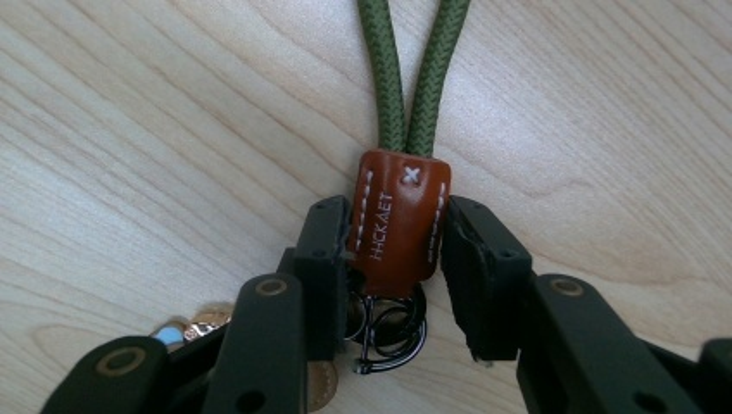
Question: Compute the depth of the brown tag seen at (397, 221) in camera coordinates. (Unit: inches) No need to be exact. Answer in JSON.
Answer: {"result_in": 3}

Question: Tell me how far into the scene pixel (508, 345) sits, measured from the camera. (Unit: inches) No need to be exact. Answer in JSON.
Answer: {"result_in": 3}

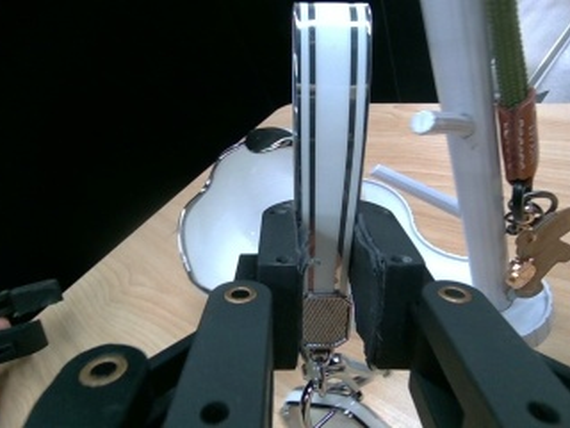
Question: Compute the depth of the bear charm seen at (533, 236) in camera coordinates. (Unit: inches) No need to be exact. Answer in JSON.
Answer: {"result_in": 7}

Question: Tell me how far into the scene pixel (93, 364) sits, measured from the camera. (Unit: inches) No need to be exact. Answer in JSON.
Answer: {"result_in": 2}

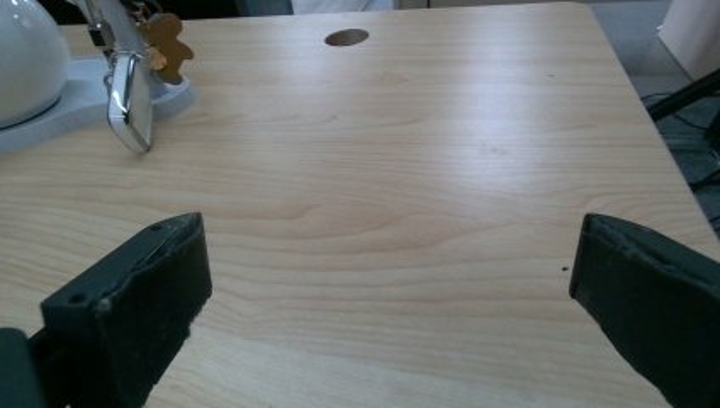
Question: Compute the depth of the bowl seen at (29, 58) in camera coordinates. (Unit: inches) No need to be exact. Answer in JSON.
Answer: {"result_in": 11}

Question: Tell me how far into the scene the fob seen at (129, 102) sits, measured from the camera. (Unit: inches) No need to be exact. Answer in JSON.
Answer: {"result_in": 10}

